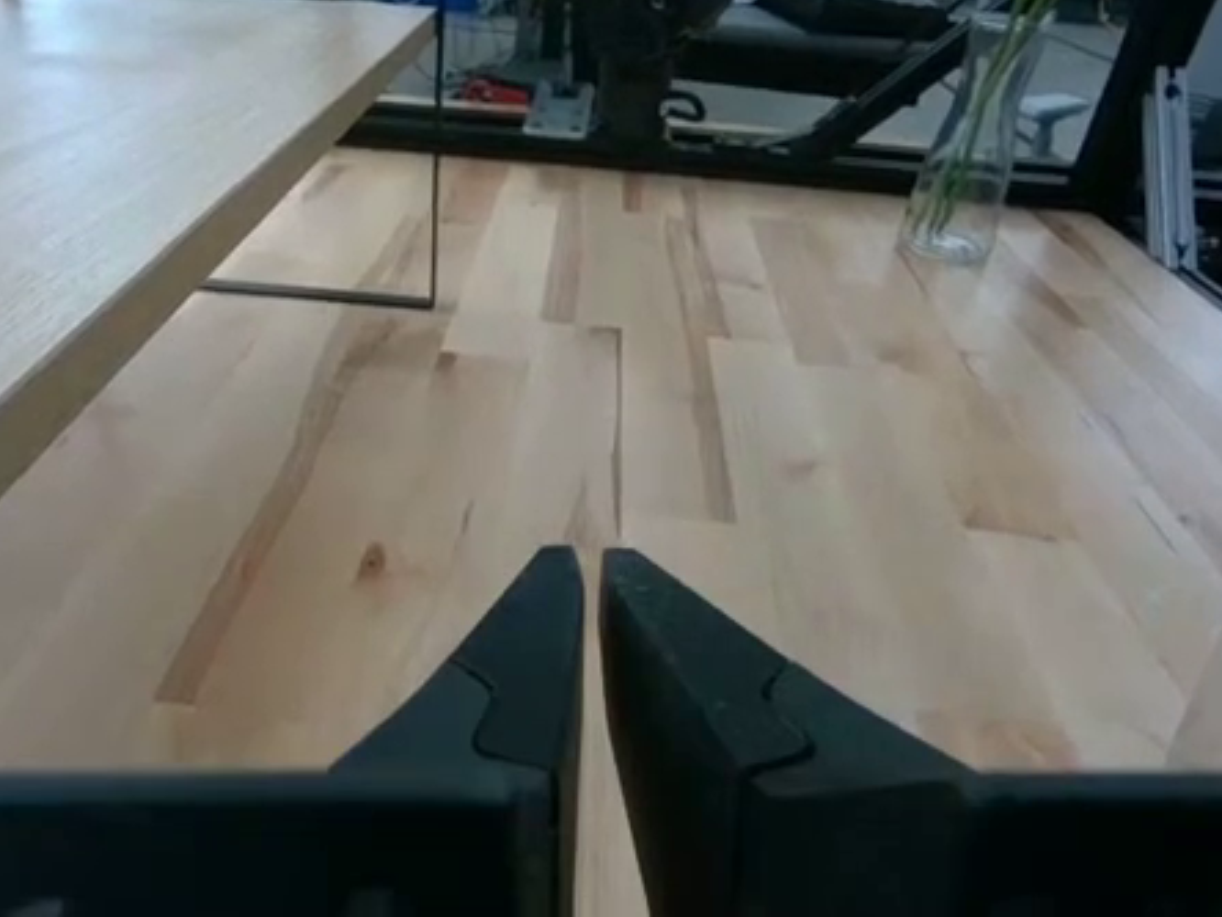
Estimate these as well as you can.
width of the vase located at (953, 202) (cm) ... 4.5
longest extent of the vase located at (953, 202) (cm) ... 14.5
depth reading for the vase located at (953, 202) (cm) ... 55.9
